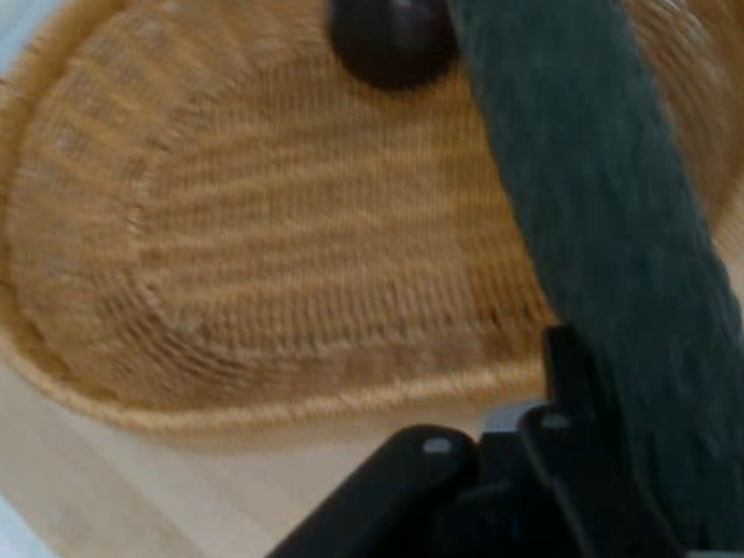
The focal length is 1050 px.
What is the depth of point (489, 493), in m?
0.132
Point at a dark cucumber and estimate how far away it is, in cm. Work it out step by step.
Position in the image: (632, 271)
Opposite edges: (512, 201), (672, 142)
Span in the image = √((672 − 512)² + (201 − 142)²) = 171 px
Real span ≈ 3.0 cm
Depth = focal length × real span / span in the image = 1050 × 3.0 / 171 = 18.4 cm
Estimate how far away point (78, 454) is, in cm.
49.0
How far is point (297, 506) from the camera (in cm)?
45.5
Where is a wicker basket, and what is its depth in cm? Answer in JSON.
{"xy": [219, 236], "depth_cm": 51.4}
